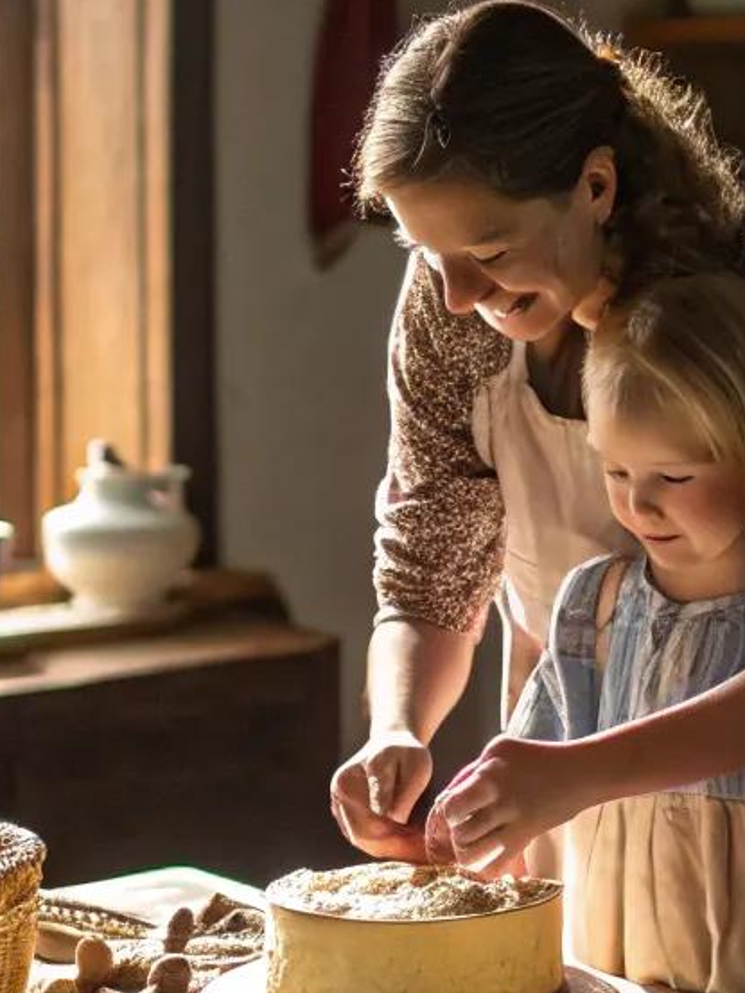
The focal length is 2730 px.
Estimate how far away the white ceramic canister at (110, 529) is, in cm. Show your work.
Edges: (102, 441), (102, 617)
Real span ≈ 22.2 cm
Span in the image = 617 − 441 = 176 px
Distance = focal length × real span / span in the image = 2730 × 22.2 / 176 = 344.4 cm
